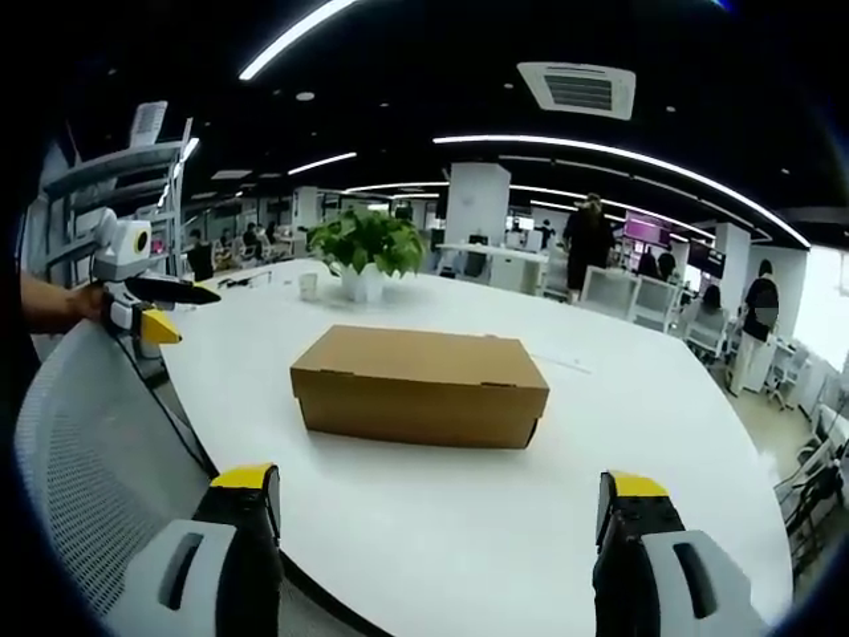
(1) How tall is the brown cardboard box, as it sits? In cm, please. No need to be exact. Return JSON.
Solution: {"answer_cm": 10}
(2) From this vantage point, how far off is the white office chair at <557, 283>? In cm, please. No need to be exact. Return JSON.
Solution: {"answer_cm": 301}
